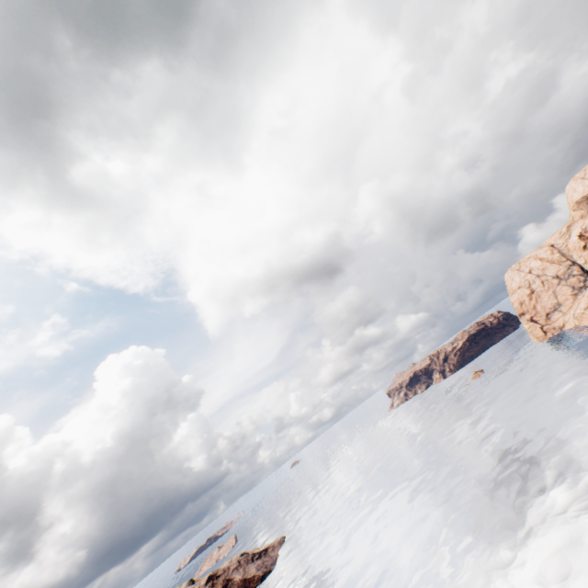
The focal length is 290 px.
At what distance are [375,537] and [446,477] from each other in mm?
21179

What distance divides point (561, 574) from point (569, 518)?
8141mm

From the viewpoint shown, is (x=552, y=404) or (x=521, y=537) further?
(x=552, y=404)

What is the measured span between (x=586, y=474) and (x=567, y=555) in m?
13.9

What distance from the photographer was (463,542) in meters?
46.2

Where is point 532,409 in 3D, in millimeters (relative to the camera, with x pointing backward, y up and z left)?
(-69312, -27183, -56208)

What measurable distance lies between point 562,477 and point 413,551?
27.7 m

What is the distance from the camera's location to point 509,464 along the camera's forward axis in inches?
2211

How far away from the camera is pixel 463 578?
40.2m

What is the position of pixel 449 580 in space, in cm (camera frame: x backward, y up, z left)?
(-4153, -4043, -2200)

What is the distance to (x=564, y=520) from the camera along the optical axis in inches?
1479

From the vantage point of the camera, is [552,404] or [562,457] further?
[552,404]

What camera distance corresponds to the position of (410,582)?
4641 centimetres

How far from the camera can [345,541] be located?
2918 inches

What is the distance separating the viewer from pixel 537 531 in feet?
128

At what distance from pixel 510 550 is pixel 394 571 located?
21.9 metres

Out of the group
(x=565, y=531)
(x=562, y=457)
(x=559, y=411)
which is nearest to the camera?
(x=565, y=531)

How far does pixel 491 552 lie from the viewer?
40875 millimetres

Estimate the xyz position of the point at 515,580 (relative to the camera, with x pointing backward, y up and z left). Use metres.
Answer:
(-34.97, -34.04, -26.39)

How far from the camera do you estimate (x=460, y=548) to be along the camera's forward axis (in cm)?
4559

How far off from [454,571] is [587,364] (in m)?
59.8

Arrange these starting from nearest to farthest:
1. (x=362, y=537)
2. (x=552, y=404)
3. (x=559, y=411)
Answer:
(x=559, y=411) < (x=552, y=404) < (x=362, y=537)
